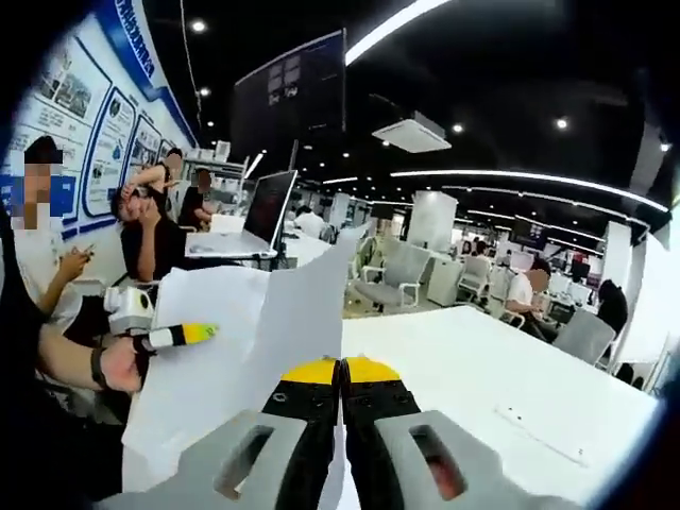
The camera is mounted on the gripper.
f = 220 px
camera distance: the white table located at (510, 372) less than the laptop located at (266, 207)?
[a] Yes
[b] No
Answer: a
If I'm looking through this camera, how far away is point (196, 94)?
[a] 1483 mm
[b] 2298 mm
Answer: b
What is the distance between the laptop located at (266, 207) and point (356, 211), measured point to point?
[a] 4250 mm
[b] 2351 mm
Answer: a
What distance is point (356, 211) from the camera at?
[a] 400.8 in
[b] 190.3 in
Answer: b
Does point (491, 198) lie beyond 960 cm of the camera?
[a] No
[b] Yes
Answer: a
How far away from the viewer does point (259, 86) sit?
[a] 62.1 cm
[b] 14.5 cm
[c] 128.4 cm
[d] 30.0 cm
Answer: a
